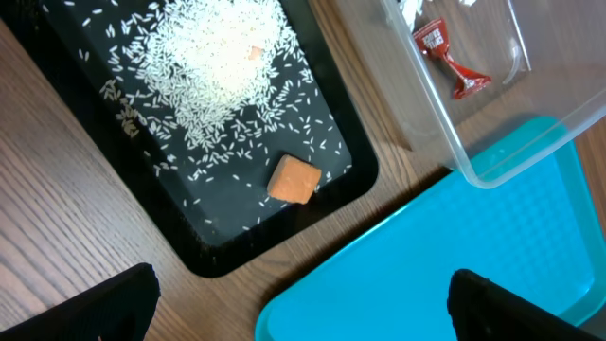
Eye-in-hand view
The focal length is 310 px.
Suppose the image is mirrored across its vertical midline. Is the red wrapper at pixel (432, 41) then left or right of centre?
left
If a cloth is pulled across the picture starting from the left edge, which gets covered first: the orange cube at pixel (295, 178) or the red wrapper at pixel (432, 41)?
the orange cube
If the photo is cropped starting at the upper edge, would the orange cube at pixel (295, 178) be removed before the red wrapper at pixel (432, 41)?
no
